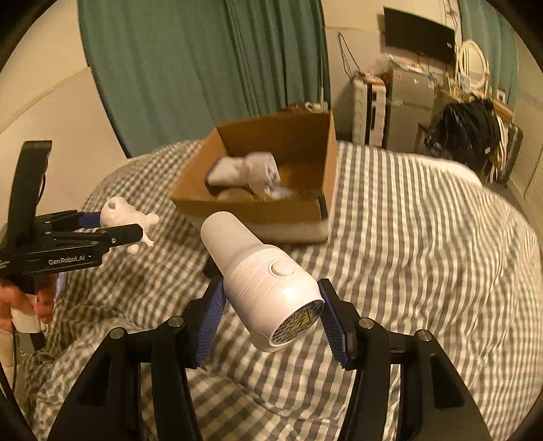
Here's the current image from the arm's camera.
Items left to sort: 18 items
In this image, which is closer: the spot at pixel (212, 370) or the box @ (305, 142)?
It's the spot at pixel (212, 370).
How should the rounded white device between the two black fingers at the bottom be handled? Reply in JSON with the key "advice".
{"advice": "Hold it firmly but gently around its smooth body, avoid pressing on the patterned end, and set it down softly so it does not roll or drop."}
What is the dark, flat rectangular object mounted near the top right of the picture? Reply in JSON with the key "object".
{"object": "a flat screen, like a TV or monitor"}
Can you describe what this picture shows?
A gripper's black fingers are around a white device above a bed with striped bedding, with an open brown box holding pale items behind it and another black gripper holding a small white object on the left.
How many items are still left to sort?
There are 18 items left to sort.
What distance is the spot at pixel (188, 96) from the camera at?
Estimated at 42.2 inches.
